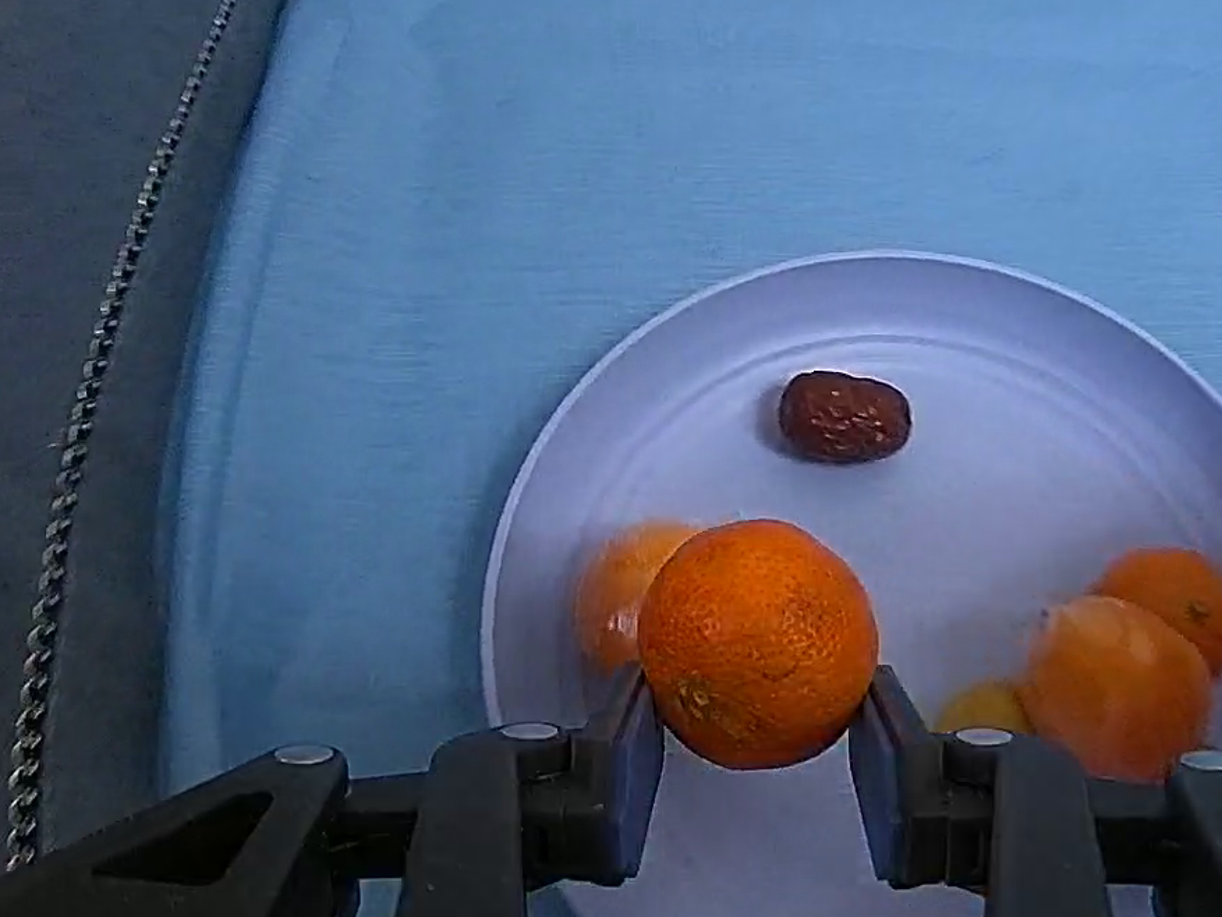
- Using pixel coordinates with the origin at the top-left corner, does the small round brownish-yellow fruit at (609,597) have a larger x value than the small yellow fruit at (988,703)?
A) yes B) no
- B) no
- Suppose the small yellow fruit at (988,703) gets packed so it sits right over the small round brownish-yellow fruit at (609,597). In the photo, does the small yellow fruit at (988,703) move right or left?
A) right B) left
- B) left
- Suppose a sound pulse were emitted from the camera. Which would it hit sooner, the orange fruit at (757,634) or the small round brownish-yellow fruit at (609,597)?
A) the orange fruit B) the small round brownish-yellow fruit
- A) the orange fruit
